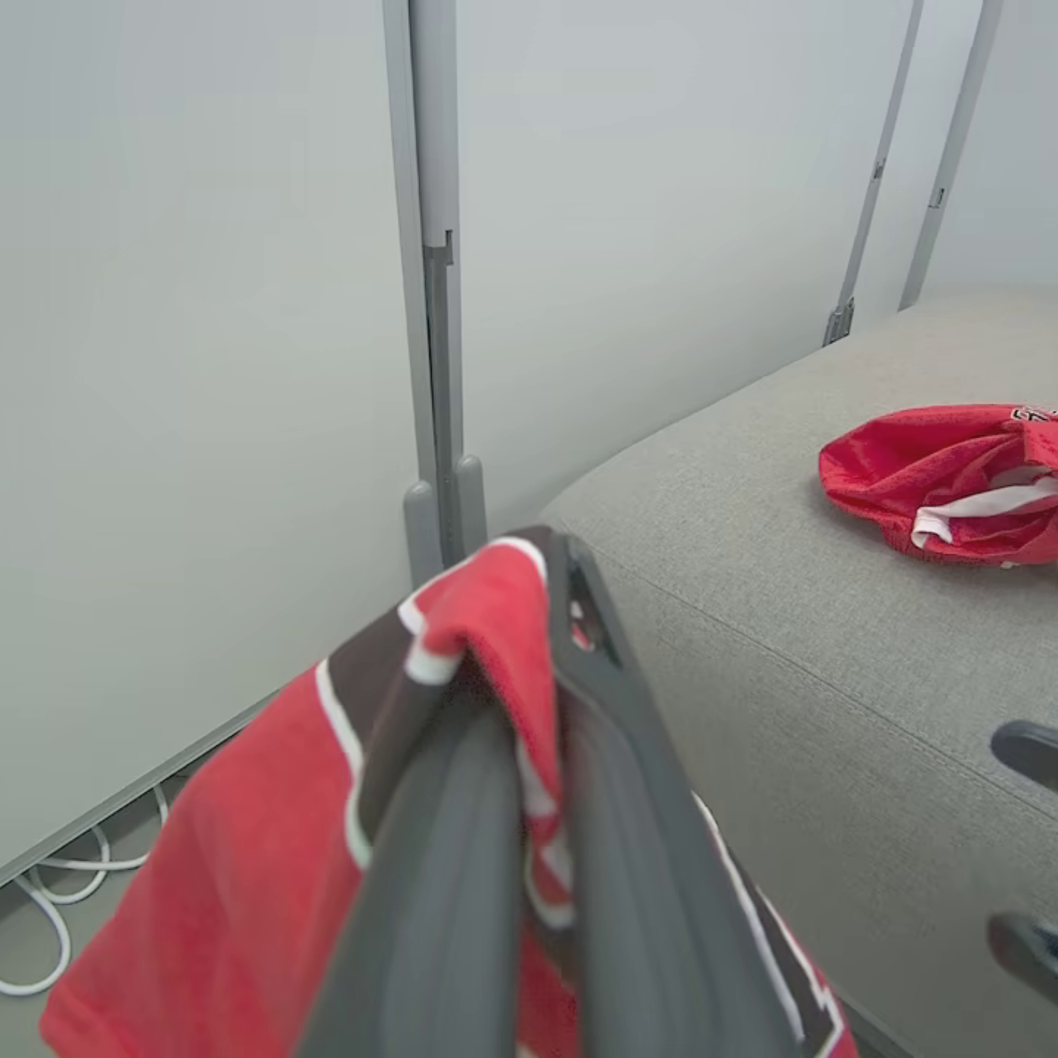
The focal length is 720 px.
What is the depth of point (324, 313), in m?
0.623
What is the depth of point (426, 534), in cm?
83.2
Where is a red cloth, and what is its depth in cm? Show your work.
Location: (930, 457)
Opposite edges: (958, 561), (995, 404)
Apparent span = √((995 − 958)² + (561 − 404)²) = 161 px
Actual span ≈ 10.3 cm
Distance from the camera = focal length × actual span / apparent span = 720 × 10.3 / 161 = 46.1 cm
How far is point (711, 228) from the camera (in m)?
1.047
